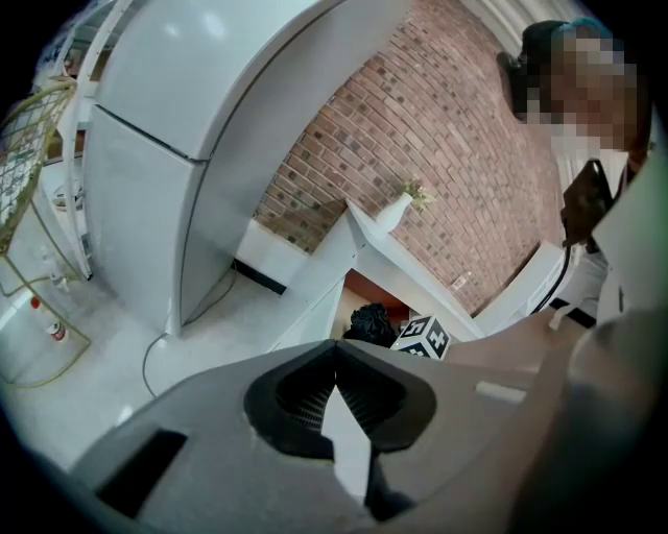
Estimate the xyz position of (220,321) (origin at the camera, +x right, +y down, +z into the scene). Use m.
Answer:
(-0.557, 0.284, 0.653)

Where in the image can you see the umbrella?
(371, 321)

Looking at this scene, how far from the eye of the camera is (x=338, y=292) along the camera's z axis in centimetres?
36.8

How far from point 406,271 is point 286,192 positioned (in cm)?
72.2

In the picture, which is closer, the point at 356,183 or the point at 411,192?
the point at 411,192

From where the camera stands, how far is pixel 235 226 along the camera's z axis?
607 millimetres

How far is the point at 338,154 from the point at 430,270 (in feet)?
3.21

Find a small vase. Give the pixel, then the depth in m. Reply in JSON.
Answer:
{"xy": [395, 212], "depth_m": 0.712}

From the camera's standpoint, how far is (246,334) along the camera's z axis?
69.6cm

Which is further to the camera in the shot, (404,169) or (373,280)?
(404,169)

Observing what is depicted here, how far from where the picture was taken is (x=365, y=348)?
9.0cm

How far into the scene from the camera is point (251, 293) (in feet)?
2.90

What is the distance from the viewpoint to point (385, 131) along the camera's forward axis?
625 millimetres

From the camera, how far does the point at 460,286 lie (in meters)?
1.09

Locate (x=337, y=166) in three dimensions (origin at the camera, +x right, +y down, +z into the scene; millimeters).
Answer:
(16, -487, 712)

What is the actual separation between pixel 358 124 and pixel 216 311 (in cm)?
115.6

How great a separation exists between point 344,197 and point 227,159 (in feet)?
2.03

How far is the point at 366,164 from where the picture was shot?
2.329ft

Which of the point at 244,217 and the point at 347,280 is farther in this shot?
the point at 244,217

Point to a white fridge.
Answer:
(208, 137)
